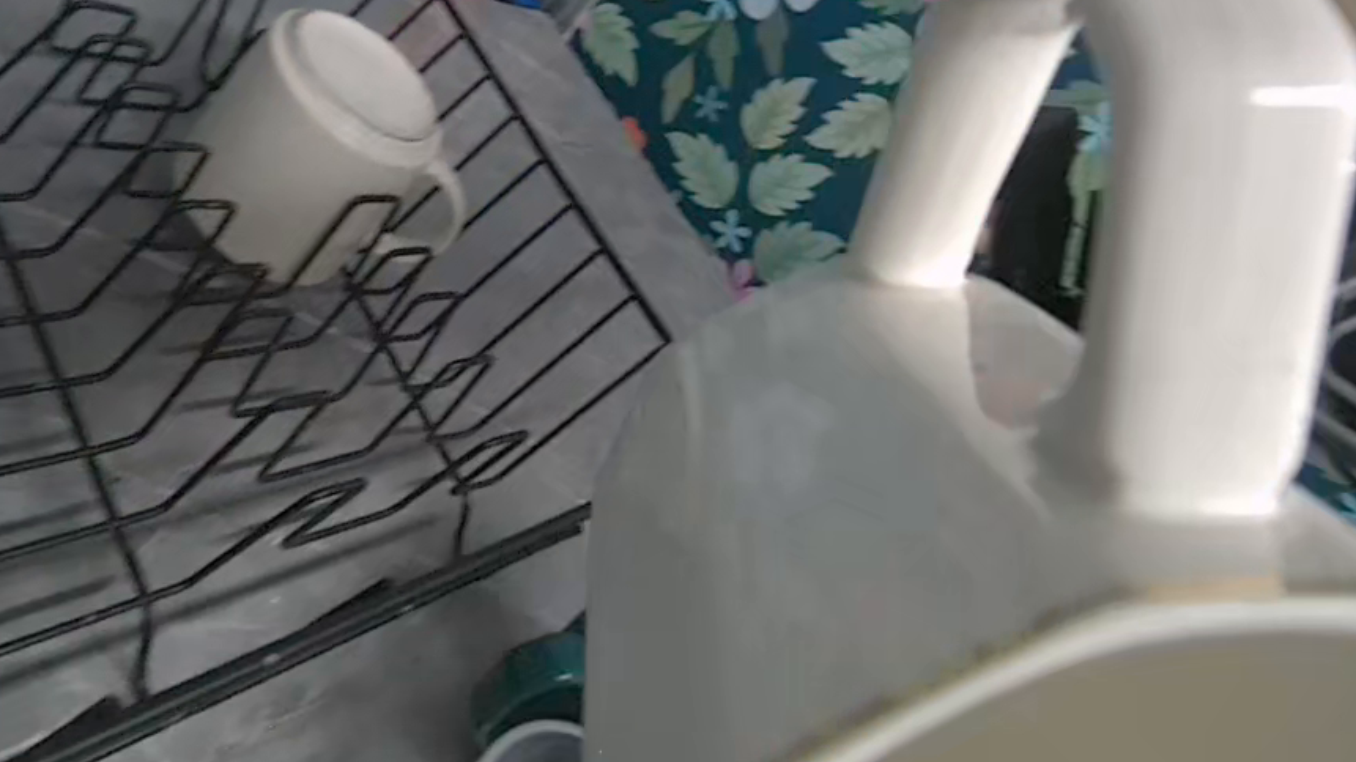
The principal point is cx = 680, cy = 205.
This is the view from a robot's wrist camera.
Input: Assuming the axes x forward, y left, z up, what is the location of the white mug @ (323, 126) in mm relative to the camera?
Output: (402, 115, 36)
